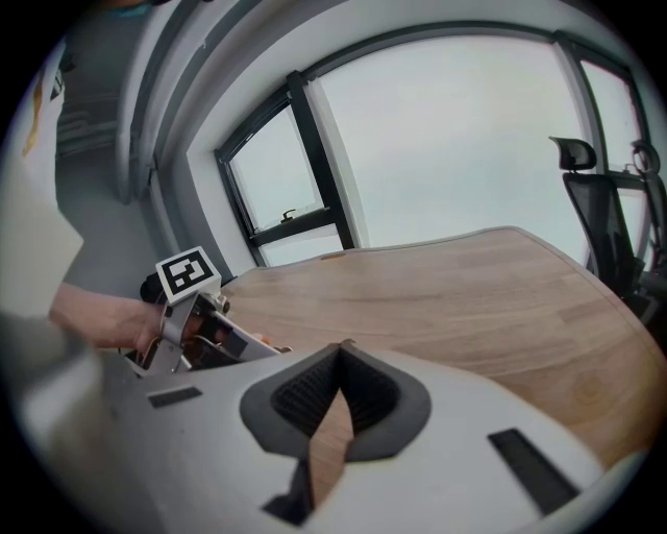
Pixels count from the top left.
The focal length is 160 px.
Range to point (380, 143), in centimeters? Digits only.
68
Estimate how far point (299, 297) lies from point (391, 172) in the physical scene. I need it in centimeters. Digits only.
77
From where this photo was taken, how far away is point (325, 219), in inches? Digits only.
37
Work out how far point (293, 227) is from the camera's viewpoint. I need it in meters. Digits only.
1.08
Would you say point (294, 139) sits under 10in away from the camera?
No.
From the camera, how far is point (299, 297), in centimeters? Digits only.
41
